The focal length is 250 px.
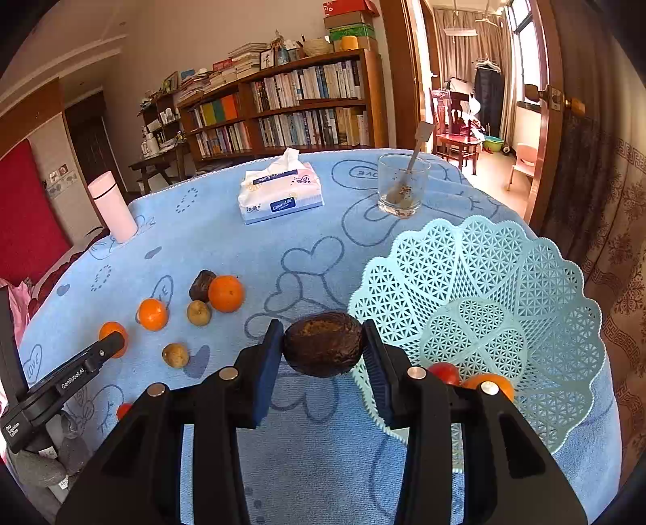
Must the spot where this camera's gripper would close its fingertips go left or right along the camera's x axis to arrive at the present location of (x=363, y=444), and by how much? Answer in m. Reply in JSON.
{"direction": "right", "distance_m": 0.030}

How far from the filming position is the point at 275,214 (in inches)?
14.49

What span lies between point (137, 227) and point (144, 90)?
2.958 metres

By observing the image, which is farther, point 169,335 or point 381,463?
point 169,335

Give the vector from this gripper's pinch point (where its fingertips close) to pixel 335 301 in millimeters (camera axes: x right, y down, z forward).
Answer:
(14, -1, 112)

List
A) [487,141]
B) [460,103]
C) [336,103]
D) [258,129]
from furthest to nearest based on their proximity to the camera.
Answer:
[487,141] → [460,103] → [258,129] → [336,103]

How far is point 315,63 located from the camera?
0.953 meters

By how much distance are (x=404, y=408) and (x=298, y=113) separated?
1489mm

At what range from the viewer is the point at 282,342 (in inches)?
4.36

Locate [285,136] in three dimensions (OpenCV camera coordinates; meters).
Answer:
(-0.210, -0.788, 1.375)

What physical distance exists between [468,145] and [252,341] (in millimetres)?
2888

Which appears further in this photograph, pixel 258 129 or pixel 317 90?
pixel 258 129

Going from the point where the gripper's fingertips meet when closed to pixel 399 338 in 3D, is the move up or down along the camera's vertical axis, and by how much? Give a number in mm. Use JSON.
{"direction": "down", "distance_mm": 25}

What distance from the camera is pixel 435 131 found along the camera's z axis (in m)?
2.177

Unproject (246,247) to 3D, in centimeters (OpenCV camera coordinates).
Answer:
(-10.0, -2.3, 32.6)

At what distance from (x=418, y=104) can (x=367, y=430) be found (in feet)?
4.667

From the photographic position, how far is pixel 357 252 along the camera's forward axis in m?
0.288

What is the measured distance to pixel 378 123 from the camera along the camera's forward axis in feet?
3.453

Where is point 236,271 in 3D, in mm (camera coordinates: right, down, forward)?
(-102, 9, 294)

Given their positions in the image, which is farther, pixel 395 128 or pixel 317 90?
pixel 395 128

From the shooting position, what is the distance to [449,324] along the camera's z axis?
196 millimetres

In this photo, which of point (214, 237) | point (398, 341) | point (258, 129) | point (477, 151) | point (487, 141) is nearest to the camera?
point (398, 341)

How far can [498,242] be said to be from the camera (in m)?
0.197

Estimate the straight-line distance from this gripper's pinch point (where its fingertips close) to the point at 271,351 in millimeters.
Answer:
43

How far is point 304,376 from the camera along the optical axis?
18.9cm

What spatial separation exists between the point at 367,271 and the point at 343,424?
0.121m

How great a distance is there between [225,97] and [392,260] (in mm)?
1833
